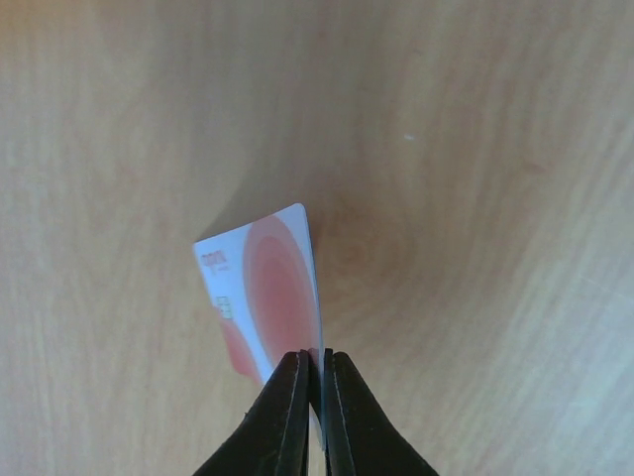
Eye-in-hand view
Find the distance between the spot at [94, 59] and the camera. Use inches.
5.9 in, roughly.

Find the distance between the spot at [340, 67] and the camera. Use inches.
4.4 in, roughly.

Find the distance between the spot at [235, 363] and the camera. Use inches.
6.3 in, roughly.

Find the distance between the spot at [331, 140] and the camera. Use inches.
4.6 in, roughly.

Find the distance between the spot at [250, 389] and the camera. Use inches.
6.3 in, roughly.

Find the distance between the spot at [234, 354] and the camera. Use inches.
6.3 in, roughly.

